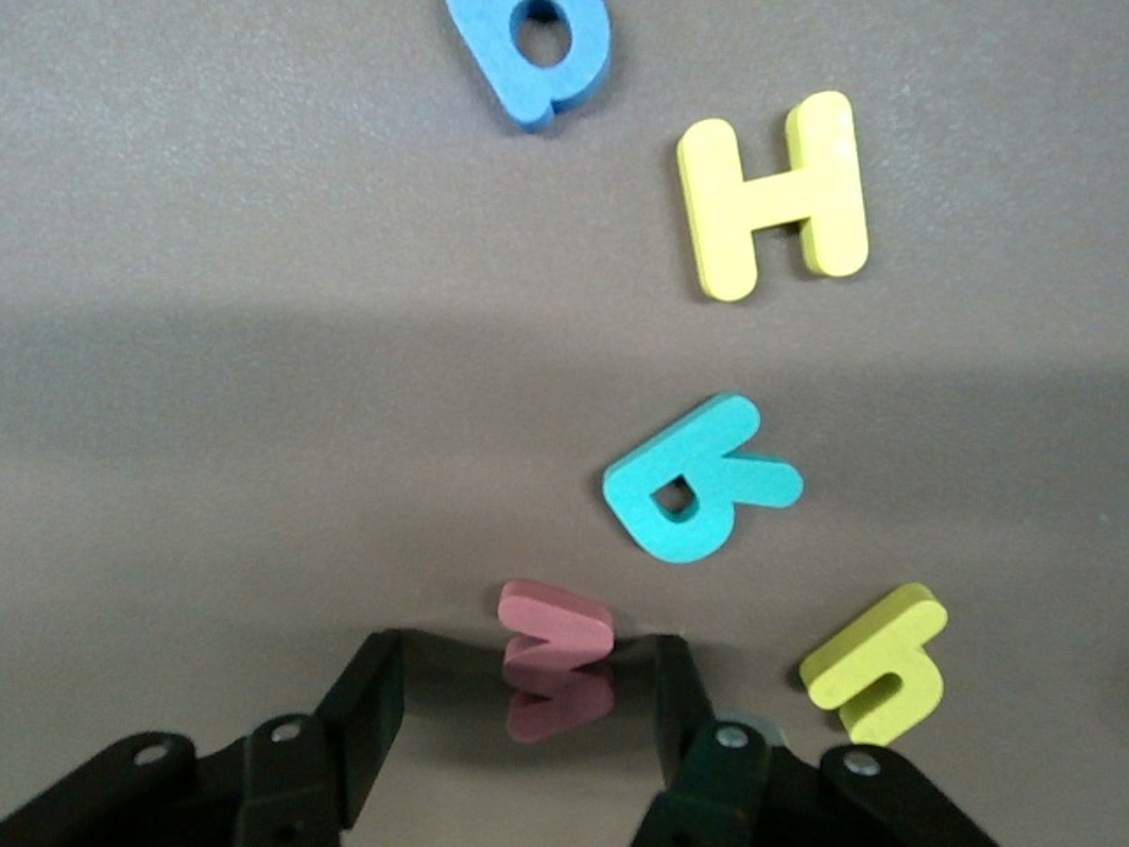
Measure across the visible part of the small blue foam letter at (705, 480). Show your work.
Actual size ≈ 2.8 cm
Opposite edges: (628, 531), (748, 453)
Apparent size = sqrt((748 - 628)^2 + (531 - 453)^2) = 143 px
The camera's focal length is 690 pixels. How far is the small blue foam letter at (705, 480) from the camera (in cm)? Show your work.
Distance from the camera = focal length * actual size / apparent size = 690 * 2.8 / 143 = 13.5 cm
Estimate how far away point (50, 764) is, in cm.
16.5
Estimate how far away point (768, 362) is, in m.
0.14
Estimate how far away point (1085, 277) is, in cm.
13.0
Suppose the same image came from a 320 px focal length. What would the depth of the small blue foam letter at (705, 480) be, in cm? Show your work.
Distance from the camera = focal length * actual size / apparent size = 320 * 2.8 / 143 = 6.3 cm
